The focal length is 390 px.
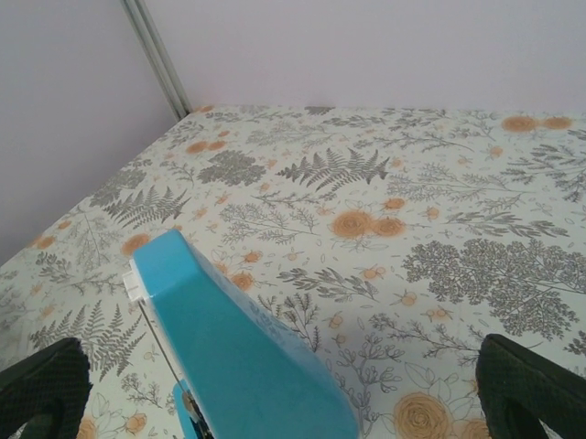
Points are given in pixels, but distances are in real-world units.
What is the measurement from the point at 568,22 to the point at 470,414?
0.43 m

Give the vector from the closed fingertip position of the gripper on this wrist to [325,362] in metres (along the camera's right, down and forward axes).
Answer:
(0.029, 0.087, 0.238)

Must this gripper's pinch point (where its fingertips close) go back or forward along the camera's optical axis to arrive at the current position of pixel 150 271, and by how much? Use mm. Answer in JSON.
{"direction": "forward", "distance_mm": 75}

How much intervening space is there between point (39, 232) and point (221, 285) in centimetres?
62.7

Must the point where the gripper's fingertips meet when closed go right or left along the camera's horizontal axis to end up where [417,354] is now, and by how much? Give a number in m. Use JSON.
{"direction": "right", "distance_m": 0.102}

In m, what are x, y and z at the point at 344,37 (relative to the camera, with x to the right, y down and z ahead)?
(0.076, -0.270, 0.586)

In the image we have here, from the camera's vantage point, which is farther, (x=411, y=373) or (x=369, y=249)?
(x=369, y=249)

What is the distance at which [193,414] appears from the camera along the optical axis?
0.25 m

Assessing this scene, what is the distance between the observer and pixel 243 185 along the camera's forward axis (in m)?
0.57

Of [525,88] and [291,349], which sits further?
[525,88]

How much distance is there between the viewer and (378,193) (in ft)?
1.58

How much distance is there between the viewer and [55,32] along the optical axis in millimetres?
629

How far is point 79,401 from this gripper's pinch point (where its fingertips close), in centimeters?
5.0

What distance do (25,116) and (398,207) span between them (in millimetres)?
592

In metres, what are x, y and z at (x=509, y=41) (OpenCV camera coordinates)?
(0.263, -0.217, 0.487)

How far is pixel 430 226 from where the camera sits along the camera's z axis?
42.0 centimetres

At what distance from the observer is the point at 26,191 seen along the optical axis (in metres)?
0.63

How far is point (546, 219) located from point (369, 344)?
0.22 metres

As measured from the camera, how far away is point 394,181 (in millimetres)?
489

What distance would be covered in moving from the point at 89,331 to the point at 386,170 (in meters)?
0.40

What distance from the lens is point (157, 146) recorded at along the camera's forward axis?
2.430ft

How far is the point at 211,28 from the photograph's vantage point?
0.70m

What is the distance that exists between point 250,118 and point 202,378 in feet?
1.99

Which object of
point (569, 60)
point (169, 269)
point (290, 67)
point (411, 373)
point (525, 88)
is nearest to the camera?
point (169, 269)

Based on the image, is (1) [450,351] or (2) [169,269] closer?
(2) [169,269]

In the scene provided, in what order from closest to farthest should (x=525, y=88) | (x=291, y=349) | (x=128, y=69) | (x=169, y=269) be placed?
(x=169, y=269), (x=291, y=349), (x=525, y=88), (x=128, y=69)

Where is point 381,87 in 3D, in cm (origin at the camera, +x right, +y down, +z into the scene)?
(13.6, -20.4, 61.2)
